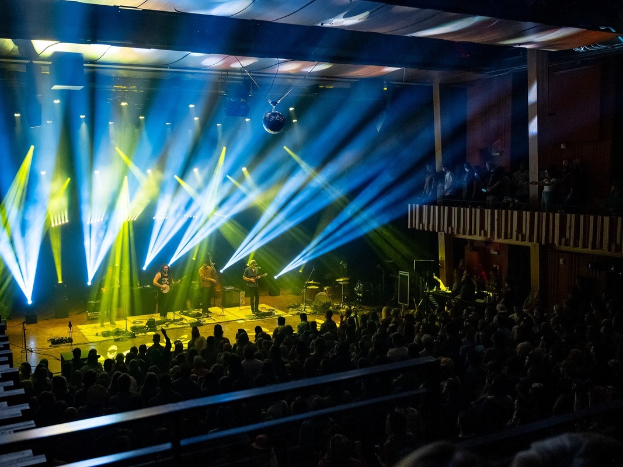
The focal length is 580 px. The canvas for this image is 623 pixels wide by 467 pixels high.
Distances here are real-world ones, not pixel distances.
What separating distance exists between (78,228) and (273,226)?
219 inches

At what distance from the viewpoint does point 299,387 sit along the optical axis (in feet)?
6.54

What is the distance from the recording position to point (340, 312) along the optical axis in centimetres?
1464

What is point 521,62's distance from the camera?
12.9 metres

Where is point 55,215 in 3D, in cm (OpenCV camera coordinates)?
(-628, -45, 1383)

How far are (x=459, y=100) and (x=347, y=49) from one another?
714 cm

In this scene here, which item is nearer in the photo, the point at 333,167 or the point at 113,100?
the point at 113,100

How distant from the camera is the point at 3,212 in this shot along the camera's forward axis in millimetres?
12975

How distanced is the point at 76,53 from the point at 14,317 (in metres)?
7.70

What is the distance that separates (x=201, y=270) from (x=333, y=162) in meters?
5.04

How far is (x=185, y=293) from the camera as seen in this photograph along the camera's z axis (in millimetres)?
15487

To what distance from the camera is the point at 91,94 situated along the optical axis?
42.4 ft

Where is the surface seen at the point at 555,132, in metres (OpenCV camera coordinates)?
(5.56, -2.32, 13.73)

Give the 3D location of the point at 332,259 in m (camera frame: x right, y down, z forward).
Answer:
(0.61, 0.77, 17.30)

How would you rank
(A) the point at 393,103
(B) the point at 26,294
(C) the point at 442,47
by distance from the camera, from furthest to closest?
(A) the point at 393,103 > (B) the point at 26,294 > (C) the point at 442,47

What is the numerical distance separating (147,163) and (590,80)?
1048 cm

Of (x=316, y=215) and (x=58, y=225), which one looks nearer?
(x=58, y=225)

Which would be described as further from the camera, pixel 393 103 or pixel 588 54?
pixel 393 103

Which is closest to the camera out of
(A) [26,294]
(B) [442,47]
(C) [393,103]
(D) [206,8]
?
(D) [206,8]

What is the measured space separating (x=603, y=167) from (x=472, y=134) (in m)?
4.02

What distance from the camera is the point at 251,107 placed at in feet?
49.1

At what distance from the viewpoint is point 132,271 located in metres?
15.1

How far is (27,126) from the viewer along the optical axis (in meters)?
12.7
